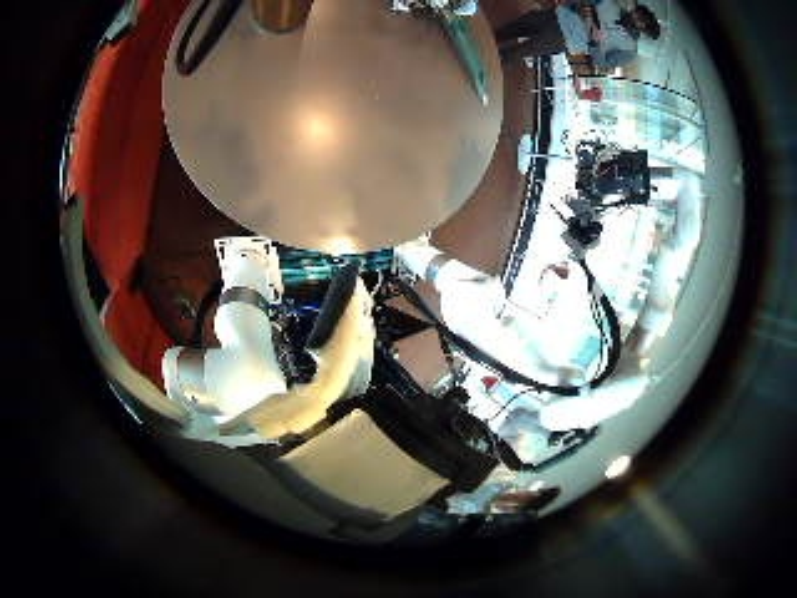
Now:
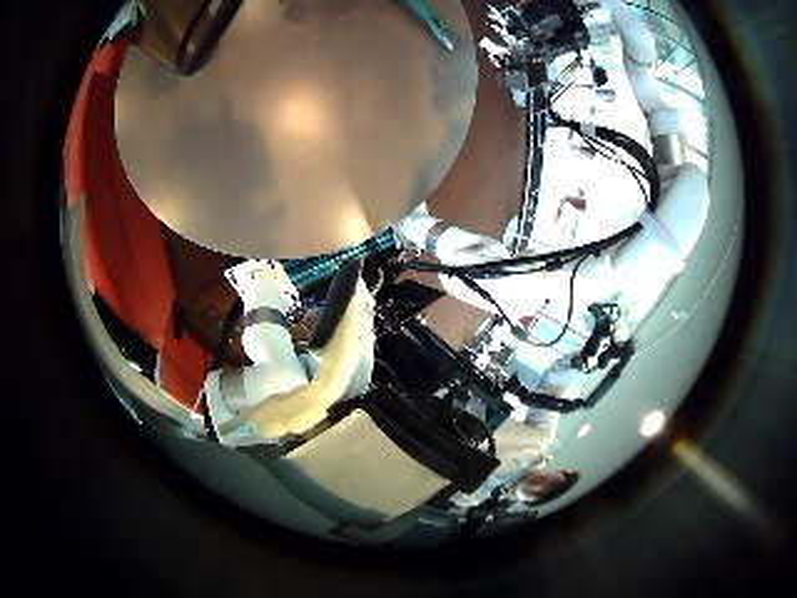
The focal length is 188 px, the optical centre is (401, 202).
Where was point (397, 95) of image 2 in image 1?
[434, 130]
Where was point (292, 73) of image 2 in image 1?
[359, 78]
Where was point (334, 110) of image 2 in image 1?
[383, 124]
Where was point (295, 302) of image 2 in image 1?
[276, 298]
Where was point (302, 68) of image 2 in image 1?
[368, 78]
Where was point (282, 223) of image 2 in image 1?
[301, 208]
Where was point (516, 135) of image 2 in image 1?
[513, 199]
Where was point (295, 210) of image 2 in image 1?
[318, 200]
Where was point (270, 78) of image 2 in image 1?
[339, 74]
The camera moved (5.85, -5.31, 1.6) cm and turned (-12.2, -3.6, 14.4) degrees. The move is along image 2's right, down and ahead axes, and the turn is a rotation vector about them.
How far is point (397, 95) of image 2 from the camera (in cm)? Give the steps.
Same point in image 1: (434, 130)
Lens distortion: too large to triangulate
Depth by eye ~ 37.3 cm
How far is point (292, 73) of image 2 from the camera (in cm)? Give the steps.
Same point in image 1: (359, 78)
Lens distortion: too large to triangulate
Depth by eye ~ 25.0 cm
